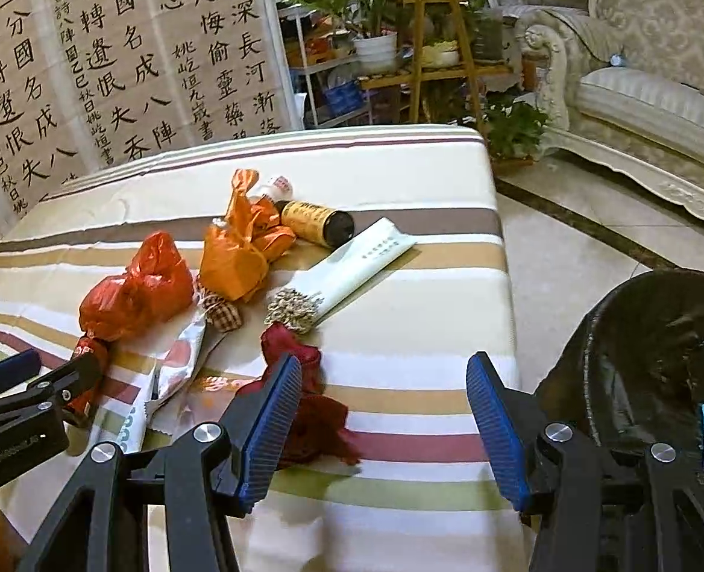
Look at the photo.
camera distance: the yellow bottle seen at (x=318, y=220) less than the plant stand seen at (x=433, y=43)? Yes
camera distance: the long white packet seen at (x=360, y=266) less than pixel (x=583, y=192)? Yes
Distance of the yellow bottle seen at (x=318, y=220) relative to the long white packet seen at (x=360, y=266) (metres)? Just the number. 0.037
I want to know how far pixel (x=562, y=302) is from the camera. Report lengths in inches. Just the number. 35.9
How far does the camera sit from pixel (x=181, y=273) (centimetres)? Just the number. 20.8
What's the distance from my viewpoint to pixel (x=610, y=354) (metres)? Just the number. 0.231
